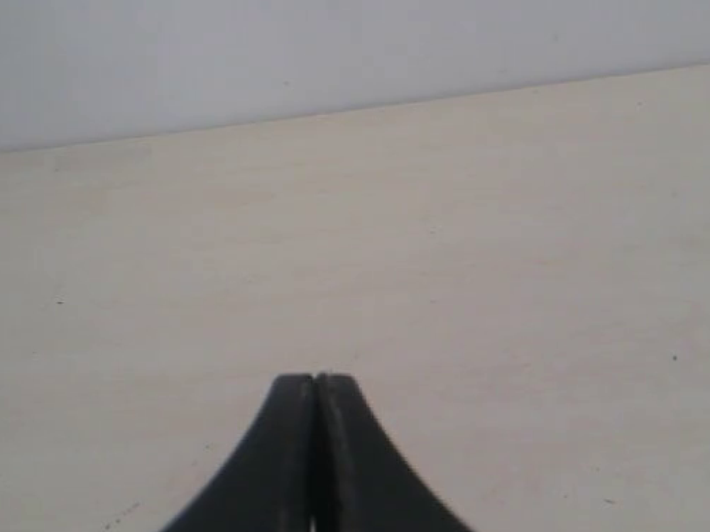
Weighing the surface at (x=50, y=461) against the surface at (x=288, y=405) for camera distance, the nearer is the surface at (x=288, y=405).
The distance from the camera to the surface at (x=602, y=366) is 36 cm.
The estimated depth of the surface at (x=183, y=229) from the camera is 50 cm.
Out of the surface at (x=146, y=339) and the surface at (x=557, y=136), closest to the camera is the surface at (x=146, y=339).
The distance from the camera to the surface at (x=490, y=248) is 45 cm.
